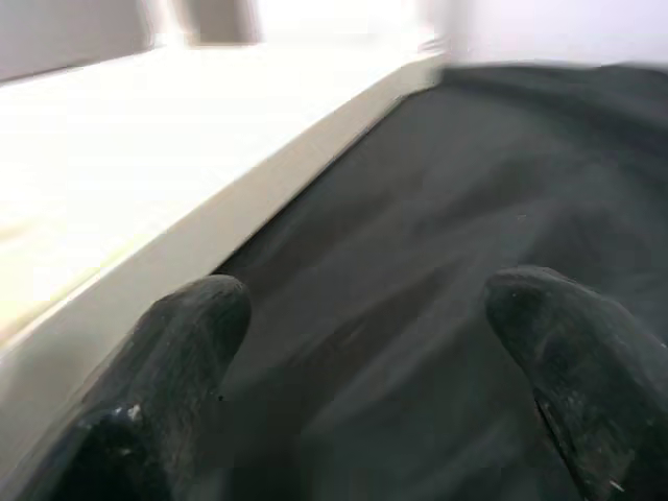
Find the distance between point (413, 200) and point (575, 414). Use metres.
0.156 metres
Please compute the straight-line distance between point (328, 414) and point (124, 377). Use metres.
0.075 metres
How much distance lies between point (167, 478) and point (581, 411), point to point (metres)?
0.066 metres
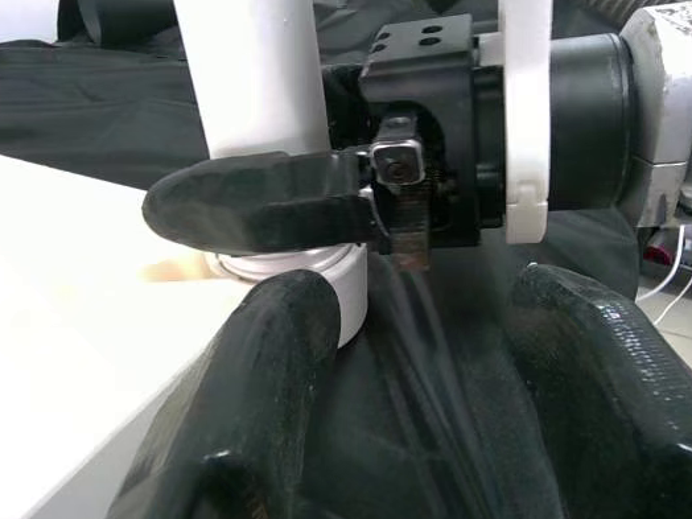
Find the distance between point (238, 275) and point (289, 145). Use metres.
0.042 metres
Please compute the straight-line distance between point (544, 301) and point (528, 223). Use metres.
0.056 metres
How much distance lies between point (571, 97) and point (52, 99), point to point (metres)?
0.365 metres
